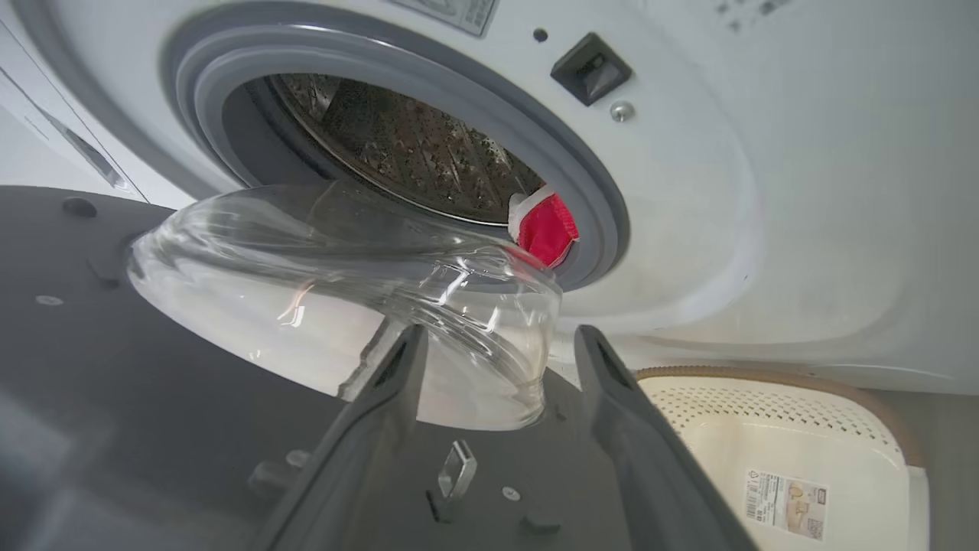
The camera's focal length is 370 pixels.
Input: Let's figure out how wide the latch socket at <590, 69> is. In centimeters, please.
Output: roughly 2.3 cm
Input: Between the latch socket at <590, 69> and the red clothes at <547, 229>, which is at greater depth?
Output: The red clothes, by depth.
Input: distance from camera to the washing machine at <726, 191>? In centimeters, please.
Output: It's roughly 18.3 cm from the lens.
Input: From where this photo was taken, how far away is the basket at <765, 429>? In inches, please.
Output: The depth is 17.5 in.
